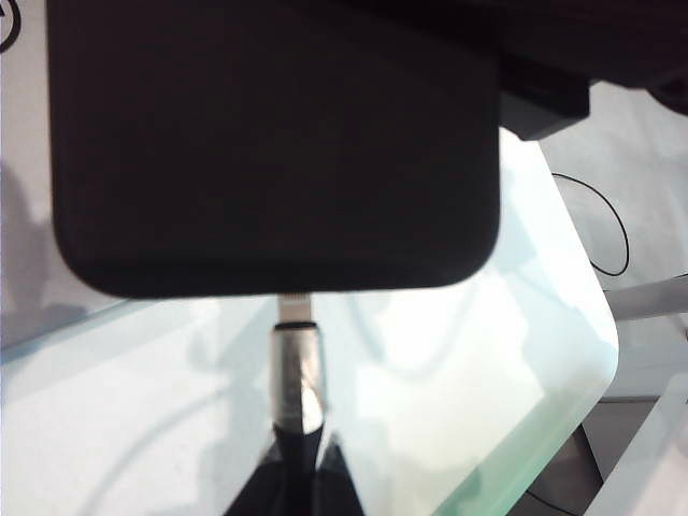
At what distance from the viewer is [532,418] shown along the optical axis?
327 millimetres

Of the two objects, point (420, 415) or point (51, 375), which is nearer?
point (51, 375)

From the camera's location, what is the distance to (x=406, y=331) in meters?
0.275

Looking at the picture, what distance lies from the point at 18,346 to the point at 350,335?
143 millimetres

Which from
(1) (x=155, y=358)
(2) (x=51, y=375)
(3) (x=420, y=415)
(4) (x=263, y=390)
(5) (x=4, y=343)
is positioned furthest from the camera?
(3) (x=420, y=415)

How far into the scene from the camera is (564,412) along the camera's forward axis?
0.348m

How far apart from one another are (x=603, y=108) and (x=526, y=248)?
1981 mm

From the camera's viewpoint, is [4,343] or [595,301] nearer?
[4,343]

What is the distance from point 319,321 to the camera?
243 mm

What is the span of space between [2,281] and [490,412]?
0.261 m

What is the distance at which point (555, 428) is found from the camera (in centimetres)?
33.9

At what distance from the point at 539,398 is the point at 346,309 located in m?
0.168

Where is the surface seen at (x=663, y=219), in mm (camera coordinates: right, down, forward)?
(1322, -168, 2089)

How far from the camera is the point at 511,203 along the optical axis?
36.3 centimetres

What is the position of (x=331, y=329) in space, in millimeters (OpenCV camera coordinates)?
(-11, 35, 246)

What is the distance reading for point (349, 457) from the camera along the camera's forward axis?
9.40 inches

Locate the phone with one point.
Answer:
(274, 141)

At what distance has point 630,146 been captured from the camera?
207.3 centimetres
